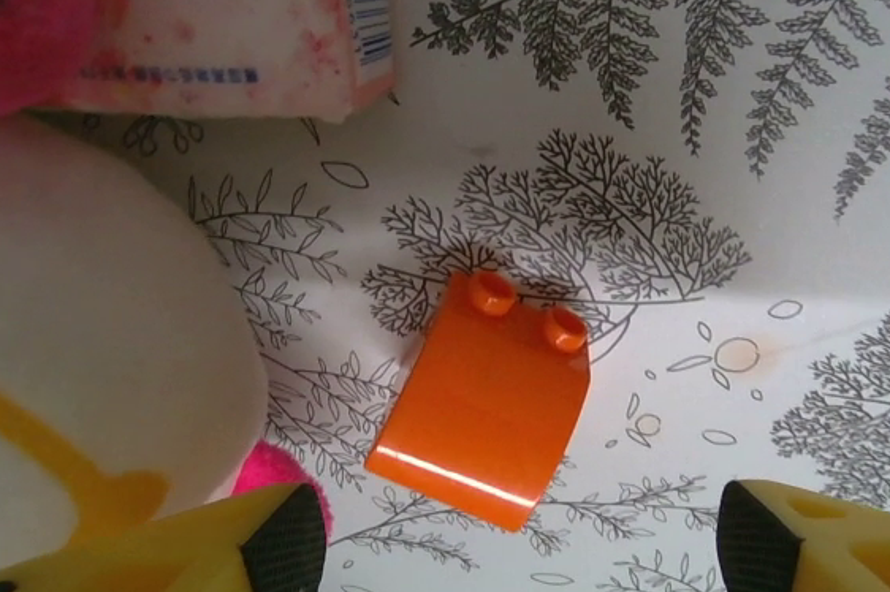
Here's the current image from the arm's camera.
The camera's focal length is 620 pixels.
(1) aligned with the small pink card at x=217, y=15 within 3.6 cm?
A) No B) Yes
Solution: A) No
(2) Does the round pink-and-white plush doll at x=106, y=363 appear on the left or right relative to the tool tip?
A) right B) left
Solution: B) left
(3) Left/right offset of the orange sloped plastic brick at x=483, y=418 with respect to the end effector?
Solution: Left 0.6 cm
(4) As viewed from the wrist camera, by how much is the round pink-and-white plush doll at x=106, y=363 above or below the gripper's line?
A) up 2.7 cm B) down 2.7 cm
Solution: A) up 2.7 cm
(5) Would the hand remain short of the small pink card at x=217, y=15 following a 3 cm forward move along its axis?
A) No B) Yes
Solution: A) No
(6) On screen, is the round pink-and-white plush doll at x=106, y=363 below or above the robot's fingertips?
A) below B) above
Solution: B) above
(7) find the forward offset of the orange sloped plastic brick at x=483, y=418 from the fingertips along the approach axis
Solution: 1.9 cm
